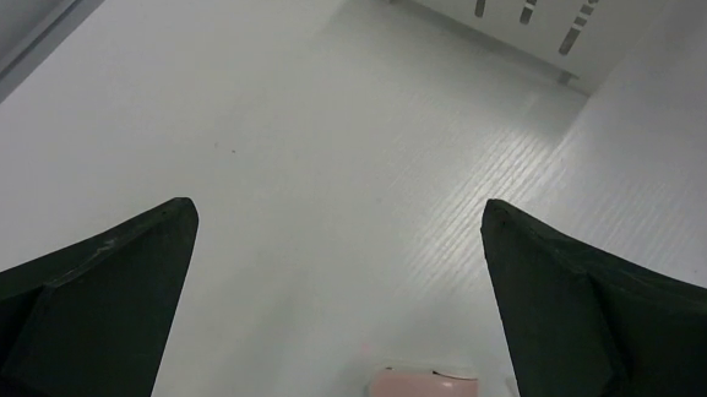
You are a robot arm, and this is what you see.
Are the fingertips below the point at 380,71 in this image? Yes.
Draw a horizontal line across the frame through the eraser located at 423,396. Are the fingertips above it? Yes.
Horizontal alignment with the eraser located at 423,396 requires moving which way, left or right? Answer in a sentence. Horizontally, the eraser located at 423,396 is offset from the gripper to the right.
